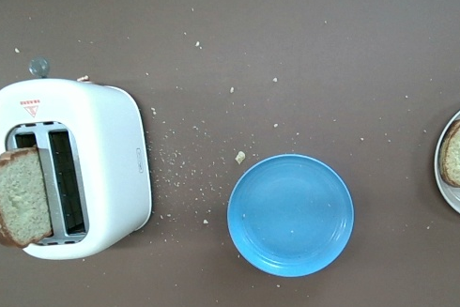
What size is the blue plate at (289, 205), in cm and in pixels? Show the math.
Actual size: about 19.7 cm
Edge pixels: (246, 259), (333, 172)
Size in the image = sqrt((333 - 246)^2 + (259 - 172)^2) = 123 px
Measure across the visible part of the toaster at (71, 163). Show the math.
Actual size: about 21.5 cm
Edge pixels: (58, 79), (87, 256)
Size in the image = sqrt((87 - 58)^2 + (256 - 79)^2) = 179 px
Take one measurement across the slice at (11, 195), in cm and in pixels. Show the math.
Actual size: about 10.6 cm
Edge pixels: (3, 153), (22, 247)
Size in the image = sqrt((22 - 3)^2 + (247 - 153)^2) = 96 px
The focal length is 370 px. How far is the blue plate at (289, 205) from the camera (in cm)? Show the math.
Distance from the camera = focal length * actual size / size in the image = 370 * 19.7 / 123 = 59.3 cm
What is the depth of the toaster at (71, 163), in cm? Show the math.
Distance from the camera = focal length * actual size / size in the image = 370 * 21.5 / 179 = 44.4 cm
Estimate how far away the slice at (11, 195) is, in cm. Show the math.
Distance from the camera = focal length * actual size / size in the image = 370 * 10.6 / 96 = 40.9 cm
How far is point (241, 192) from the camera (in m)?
0.578
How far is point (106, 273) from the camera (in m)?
0.628
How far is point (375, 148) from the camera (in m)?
0.572
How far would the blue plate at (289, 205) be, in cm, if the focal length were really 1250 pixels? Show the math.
Distance from the camera = focal length * actual size / size in the image = 1250 * 19.7 / 123 = 200.2 cm
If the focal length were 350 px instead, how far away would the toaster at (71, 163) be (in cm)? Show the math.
Distance from the camera = focal length * actual size / size in the image = 350 * 21.5 / 179 = 42.0 cm
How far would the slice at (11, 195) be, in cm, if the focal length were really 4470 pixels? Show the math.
Distance from the camera = focal length * actual size / size in the image = 4470 * 10.6 / 96 = 493.6 cm
